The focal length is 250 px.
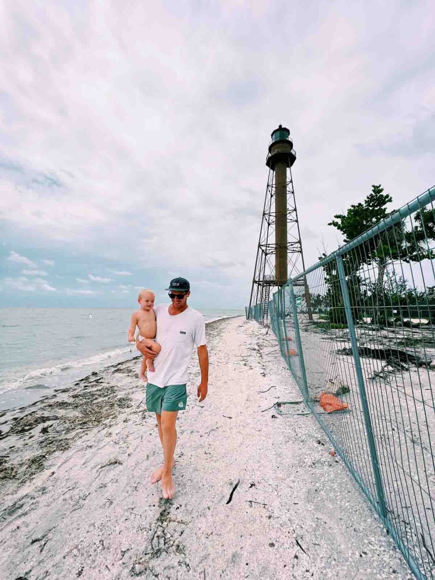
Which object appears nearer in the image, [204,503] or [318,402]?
[204,503]

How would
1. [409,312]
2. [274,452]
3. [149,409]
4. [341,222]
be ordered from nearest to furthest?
[409,312], [149,409], [274,452], [341,222]

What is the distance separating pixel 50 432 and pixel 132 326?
299 cm

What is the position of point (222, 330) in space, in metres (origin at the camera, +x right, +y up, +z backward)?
(0.36, -3.02, -18.44)

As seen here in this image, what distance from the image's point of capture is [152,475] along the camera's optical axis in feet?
8.61

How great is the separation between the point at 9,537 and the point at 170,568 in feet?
4.67

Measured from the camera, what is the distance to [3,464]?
3.26 m

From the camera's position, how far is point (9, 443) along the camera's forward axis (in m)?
3.88

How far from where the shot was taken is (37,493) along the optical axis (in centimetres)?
258

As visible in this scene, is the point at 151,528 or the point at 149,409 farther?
the point at 149,409

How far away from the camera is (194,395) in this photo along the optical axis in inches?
197

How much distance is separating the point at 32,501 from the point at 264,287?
22.0m

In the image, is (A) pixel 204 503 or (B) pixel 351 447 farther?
(B) pixel 351 447

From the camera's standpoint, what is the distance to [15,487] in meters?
2.72

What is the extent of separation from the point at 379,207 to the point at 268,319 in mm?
11585

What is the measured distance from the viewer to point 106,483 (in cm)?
261

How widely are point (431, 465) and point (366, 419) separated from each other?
72.6 inches

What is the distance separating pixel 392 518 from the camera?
2006mm

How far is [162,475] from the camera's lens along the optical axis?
249cm

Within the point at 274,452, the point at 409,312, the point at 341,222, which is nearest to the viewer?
the point at 409,312

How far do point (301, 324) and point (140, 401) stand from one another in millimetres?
3550

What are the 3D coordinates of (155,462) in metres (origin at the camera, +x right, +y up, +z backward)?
(-0.73, -2.03, -2.93)

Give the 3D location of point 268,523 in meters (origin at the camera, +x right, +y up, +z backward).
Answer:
(0.42, -1.93, -2.06)
